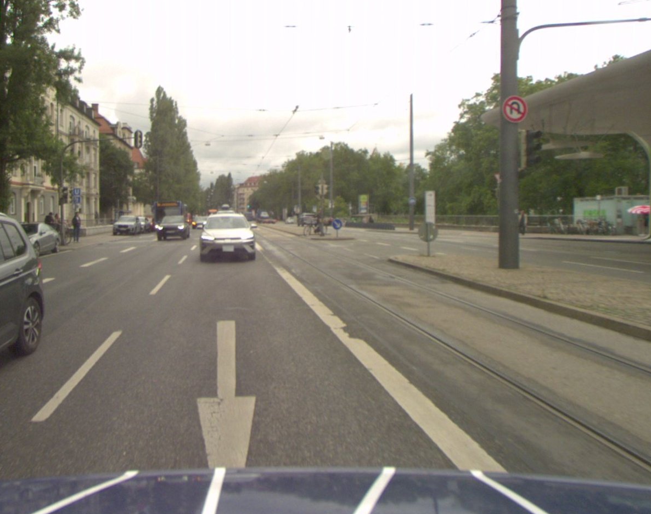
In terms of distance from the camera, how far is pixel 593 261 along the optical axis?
18.8 metres

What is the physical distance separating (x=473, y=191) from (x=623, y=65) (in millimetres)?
66614

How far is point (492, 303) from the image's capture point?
9.59m

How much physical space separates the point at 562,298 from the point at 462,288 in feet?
6.34

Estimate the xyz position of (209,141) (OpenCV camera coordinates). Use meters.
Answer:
(-12.65, -12.33, 51.08)

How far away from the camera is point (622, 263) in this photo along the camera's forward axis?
61.6 ft

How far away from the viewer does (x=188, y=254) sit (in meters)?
19.4

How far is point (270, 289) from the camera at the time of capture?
35.2ft

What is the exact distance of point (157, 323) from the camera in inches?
291

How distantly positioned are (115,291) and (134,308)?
2.21 m

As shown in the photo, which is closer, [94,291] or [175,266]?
[94,291]

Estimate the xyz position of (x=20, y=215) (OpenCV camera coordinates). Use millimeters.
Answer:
(-30252, -3974, 44059)

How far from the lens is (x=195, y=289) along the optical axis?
34.9ft

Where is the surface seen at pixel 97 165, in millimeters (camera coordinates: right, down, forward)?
(-34497, -13639, 69082)

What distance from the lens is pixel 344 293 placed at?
10269 millimetres

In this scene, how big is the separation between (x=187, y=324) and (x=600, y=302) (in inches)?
255

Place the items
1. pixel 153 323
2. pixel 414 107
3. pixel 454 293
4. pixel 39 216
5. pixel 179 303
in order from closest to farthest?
pixel 153 323 → pixel 179 303 → pixel 454 293 → pixel 414 107 → pixel 39 216

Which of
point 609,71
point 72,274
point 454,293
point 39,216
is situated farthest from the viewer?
point 39,216

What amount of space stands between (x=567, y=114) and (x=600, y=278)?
738 inches

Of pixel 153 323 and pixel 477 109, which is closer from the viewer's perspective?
pixel 153 323

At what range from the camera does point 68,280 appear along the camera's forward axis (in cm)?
1225

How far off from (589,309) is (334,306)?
3686 millimetres

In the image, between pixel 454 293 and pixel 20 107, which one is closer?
pixel 454 293
